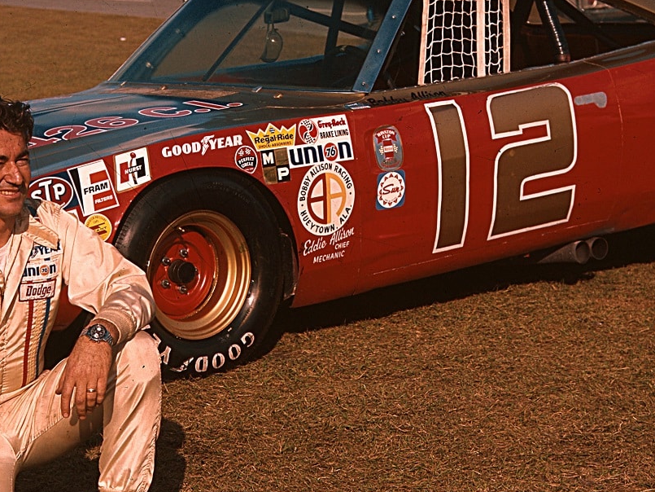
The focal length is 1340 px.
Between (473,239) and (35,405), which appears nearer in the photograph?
(35,405)

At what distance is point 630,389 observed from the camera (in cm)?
472

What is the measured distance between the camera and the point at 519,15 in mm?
5710

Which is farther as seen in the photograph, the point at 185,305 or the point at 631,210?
the point at 631,210

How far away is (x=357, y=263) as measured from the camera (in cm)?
503

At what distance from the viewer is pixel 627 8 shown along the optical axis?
238 inches

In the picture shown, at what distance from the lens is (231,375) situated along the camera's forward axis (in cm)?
496

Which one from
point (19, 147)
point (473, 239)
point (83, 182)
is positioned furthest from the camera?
point (473, 239)

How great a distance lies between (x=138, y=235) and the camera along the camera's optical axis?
446 cm

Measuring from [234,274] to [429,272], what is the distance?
0.86 m

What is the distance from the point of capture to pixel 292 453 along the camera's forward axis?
4206mm

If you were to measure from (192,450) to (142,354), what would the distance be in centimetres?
100

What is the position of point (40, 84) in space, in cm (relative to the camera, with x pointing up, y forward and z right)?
(198, 1639, -352)

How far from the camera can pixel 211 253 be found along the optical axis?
4.82 m

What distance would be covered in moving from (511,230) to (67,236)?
8.01ft

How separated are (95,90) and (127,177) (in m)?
1.57

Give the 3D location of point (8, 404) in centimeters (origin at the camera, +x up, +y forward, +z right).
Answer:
(-40, 338, -80)

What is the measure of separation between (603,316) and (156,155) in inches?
83.7

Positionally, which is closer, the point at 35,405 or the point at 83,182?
the point at 35,405

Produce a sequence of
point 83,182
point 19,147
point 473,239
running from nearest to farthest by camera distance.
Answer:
point 19,147
point 83,182
point 473,239

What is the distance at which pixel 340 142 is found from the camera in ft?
16.2

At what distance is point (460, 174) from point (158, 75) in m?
1.54

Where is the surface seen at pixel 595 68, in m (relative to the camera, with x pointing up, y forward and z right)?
(0.75, 5.68, 1.13)
